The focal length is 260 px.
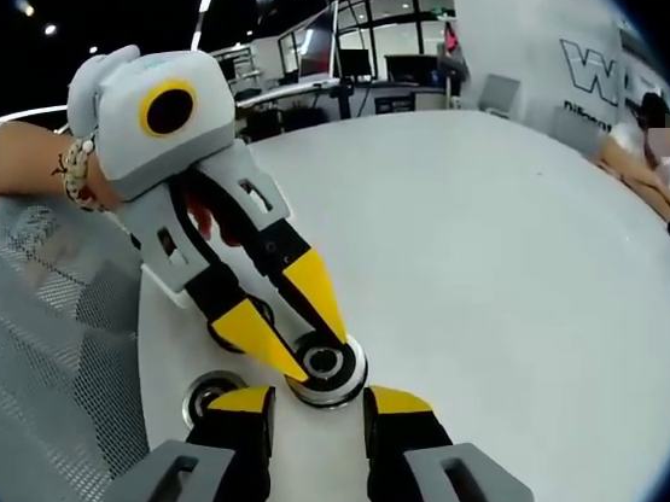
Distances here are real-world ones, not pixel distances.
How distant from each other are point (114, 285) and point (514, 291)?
0.366 metres

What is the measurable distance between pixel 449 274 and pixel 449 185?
16.3cm

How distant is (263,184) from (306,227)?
0.363 ft

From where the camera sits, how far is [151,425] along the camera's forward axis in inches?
3.88

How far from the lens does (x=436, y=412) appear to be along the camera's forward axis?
0.107 metres

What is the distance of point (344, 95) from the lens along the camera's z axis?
2.207 feet

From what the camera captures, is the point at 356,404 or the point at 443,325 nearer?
the point at 356,404

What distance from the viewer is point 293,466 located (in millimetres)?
90

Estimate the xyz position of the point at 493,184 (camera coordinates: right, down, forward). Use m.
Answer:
(0.221, -0.094, 0.298)

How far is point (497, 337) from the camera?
13.5cm

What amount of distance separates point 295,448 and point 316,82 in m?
0.681

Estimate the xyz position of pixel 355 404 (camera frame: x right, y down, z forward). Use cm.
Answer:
(1.2, 8.0, 11.6)

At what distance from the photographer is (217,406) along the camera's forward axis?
78 millimetres

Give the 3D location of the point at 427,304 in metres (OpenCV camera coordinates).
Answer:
(0.063, 0.036, 0.163)

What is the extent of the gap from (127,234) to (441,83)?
8.587 ft

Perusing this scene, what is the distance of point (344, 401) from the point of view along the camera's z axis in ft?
0.358

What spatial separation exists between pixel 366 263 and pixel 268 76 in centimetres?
560.3

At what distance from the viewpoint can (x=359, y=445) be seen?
0.323ft

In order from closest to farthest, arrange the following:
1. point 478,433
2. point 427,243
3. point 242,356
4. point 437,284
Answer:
point 478,433 < point 242,356 < point 437,284 < point 427,243

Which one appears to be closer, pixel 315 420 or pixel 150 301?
pixel 315 420

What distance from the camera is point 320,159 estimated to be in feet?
1.276

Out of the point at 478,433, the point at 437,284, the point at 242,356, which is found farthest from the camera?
the point at 437,284

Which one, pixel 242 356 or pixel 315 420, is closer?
pixel 315 420
